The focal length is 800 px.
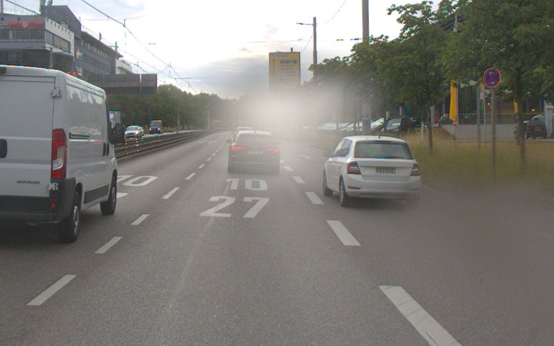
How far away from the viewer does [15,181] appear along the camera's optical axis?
9.13m

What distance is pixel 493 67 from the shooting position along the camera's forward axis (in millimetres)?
17863

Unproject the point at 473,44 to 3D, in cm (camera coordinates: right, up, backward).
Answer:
(493, 309, -2020)

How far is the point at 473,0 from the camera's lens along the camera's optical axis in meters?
18.8

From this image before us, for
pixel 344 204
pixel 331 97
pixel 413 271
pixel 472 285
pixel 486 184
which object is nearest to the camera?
pixel 472 285

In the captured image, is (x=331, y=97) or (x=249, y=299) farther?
(x=331, y=97)

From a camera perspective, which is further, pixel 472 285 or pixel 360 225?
pixel 360 225

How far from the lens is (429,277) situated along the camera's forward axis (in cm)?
906

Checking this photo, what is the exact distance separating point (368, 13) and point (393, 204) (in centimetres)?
2792

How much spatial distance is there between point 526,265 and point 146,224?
5.92m

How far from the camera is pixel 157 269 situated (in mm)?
9098

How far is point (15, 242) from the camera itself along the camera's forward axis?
10516 mm

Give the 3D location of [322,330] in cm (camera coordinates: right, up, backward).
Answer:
(37, -122, -658)

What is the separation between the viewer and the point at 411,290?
8273 mm

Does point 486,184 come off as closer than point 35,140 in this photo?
No

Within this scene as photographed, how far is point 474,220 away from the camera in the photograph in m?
15.2

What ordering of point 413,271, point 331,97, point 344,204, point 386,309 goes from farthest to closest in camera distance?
point 331,97 → point 344,204 → point 413,271 → point 386,309

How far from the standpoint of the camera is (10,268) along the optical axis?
861cm

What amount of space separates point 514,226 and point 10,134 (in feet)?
29.0

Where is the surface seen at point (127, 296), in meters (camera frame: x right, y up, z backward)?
(-1.43, -1.13, -7.59)

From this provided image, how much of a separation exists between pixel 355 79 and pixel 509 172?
692 inches

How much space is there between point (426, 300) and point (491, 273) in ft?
6.37

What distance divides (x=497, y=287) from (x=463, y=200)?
31.6 ft
